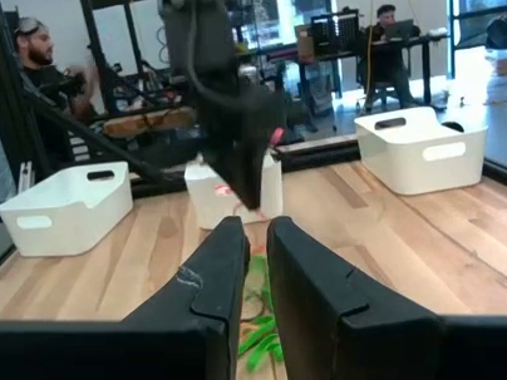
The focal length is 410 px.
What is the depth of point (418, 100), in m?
3.68
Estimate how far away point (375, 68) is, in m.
3.53
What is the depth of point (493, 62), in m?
3.94
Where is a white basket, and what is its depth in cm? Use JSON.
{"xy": [64, 213], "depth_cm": 56.7}
